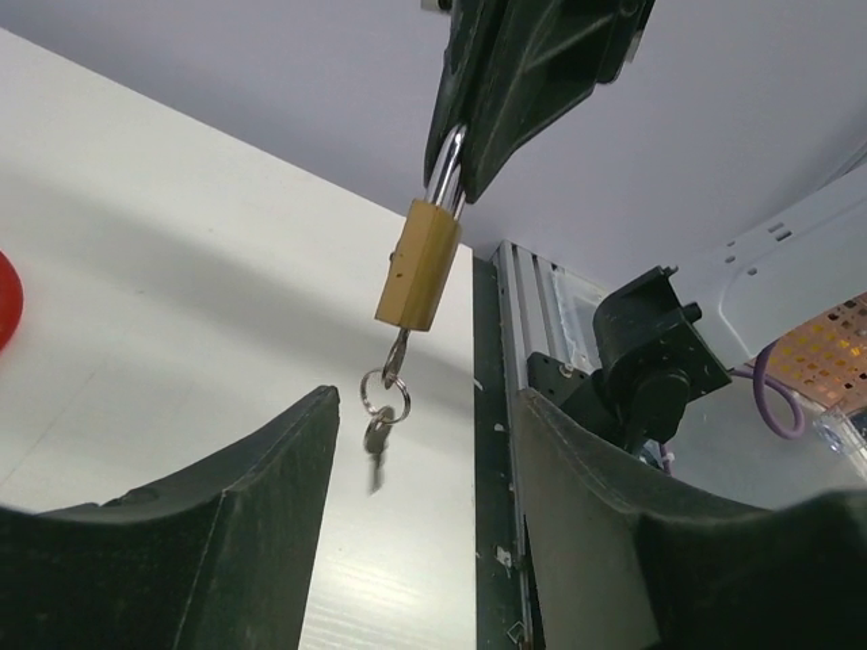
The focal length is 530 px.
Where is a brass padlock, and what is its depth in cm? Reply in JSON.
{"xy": [428, 243], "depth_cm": 12.7}
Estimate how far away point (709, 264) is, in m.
0.334
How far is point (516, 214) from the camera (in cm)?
64.3
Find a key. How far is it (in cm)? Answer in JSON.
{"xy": [377, 443], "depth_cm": 34.0}
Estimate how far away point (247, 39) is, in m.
0.535
